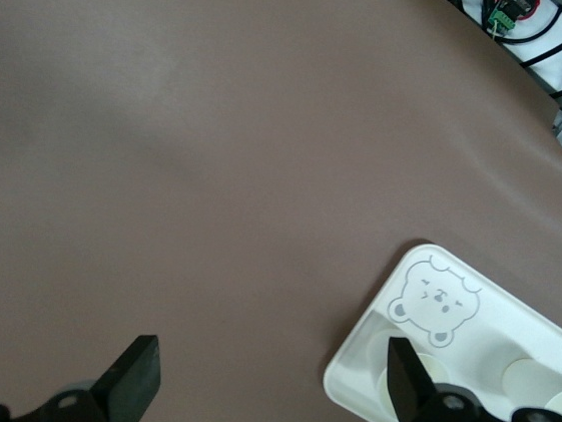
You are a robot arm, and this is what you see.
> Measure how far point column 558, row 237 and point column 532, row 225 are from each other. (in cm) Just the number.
3.8
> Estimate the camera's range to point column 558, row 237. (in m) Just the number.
0.452
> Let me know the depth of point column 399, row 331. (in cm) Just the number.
45.5
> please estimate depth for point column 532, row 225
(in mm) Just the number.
449
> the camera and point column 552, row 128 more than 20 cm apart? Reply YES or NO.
YES
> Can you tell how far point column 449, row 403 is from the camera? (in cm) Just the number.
10.1
